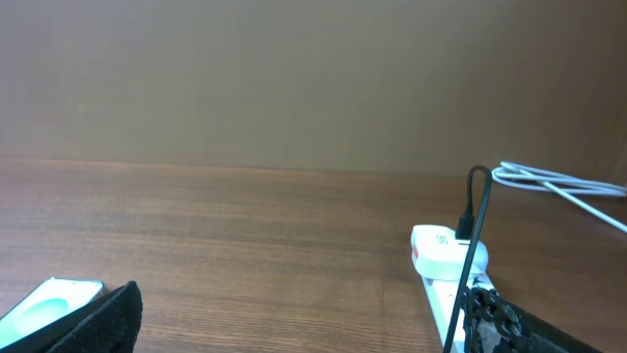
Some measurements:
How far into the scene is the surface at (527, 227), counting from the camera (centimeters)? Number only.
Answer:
48.3
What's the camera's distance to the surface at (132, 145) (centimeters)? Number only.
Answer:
63.6
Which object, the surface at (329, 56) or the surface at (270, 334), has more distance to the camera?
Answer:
surface at (329, 56)
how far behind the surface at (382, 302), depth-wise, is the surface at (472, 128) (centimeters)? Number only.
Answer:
25.9
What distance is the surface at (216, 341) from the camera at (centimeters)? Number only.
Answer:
29.5
